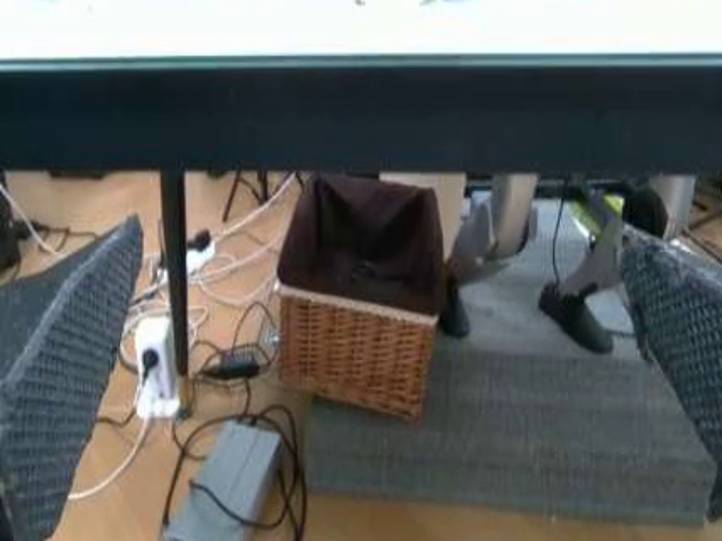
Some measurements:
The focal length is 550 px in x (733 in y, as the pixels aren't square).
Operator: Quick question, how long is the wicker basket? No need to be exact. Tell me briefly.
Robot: 29 cm end to end.
